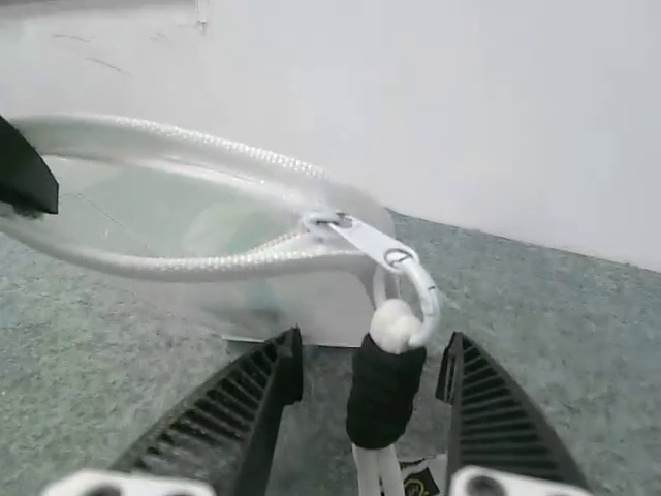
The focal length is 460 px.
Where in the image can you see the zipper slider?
[336,226]

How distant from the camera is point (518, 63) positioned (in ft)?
1.162

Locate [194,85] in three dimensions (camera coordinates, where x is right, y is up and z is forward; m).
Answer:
(-0.167, 0.188, 0.538)

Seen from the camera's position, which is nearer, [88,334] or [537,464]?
[537,464]

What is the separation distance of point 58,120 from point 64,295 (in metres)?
0.288

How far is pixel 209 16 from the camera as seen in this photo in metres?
0.479

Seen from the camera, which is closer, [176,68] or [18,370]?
[18,370]

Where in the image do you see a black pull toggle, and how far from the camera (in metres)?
[384, 388], 0.110 metres

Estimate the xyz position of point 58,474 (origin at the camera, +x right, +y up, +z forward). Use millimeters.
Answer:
(-140, -113, 231)

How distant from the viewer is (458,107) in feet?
1.294

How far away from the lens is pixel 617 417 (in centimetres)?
23.5

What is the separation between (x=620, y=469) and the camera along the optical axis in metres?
0.211

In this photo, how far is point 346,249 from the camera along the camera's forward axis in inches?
4.72

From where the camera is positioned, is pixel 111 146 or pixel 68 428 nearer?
pixel 111 146

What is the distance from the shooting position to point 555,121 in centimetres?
35.9

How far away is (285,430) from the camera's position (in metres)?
0.243

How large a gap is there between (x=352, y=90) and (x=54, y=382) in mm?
334

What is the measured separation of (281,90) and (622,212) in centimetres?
33.1

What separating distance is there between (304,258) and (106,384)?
0.223 metres
